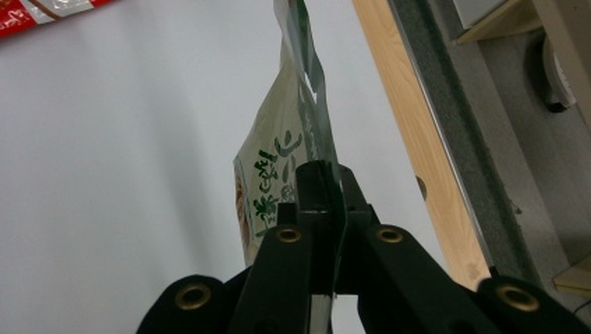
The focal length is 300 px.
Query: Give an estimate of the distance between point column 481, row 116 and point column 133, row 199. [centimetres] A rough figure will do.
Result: 147 centimetres
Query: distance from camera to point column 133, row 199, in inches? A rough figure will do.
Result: 13 inches
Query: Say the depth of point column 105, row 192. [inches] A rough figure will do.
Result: 12 inches
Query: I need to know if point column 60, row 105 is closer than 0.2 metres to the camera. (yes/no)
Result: No
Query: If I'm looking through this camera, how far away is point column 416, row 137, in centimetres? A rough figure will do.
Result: 48 centimetres
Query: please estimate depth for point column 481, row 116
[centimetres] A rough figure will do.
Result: 136 centimetres
